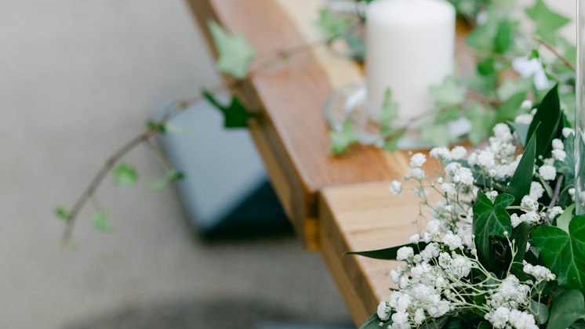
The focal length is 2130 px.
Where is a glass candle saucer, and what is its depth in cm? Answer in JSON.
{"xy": [363, 121], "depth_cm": 143.3}
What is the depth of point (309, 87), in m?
1.493
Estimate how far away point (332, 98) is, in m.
1.468
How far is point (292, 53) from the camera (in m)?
1.537
